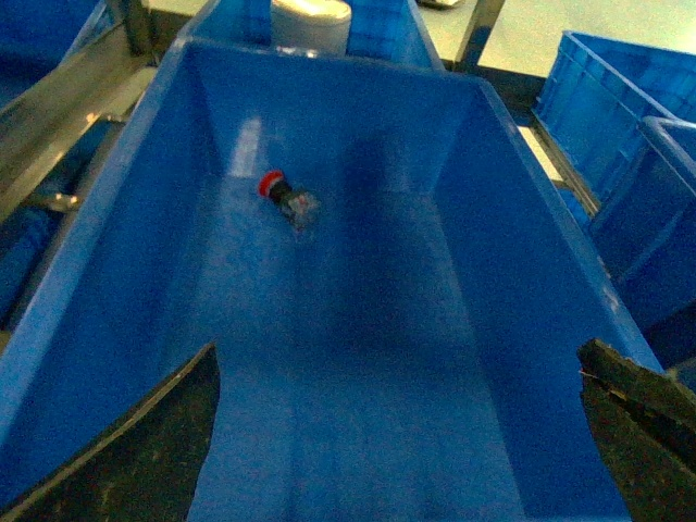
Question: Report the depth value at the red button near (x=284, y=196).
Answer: Roughly 53.9 centimetres

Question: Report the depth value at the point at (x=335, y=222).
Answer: Roughly 56.3 centimetres

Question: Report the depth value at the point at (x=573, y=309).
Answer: Roughly 32.0 centimetres

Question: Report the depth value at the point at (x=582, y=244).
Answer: Roughly 33.4 centimetres

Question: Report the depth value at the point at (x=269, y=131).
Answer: Roughly 54.5 centimetres

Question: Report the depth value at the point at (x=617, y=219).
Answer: Roughly 59.2 centimetres

